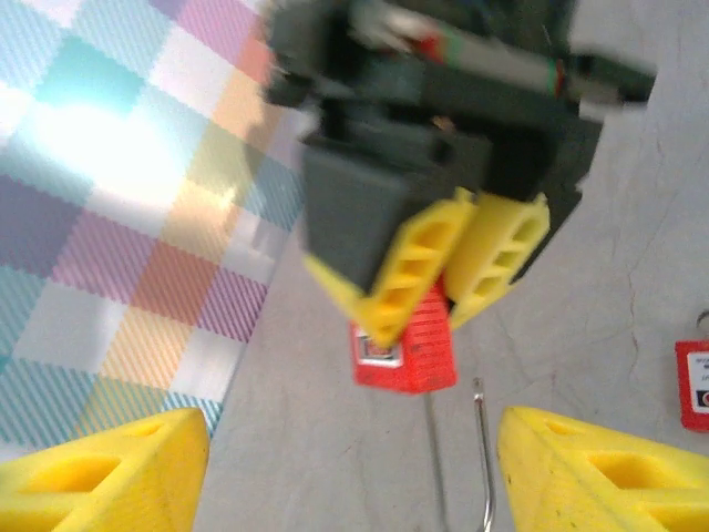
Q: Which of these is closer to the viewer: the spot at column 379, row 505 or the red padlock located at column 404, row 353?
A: Closer: the red padlock located at column 404, row 353
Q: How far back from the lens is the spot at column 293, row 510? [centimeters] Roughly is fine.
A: The depth is 42 centimeters.
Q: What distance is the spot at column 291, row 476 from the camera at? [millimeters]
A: 443 millimeters from the camera.
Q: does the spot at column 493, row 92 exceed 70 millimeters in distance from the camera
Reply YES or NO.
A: YES
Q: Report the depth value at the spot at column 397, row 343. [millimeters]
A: Close to 143 millimeters.
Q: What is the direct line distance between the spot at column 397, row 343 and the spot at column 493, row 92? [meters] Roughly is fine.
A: Approximately 0.08 meters.
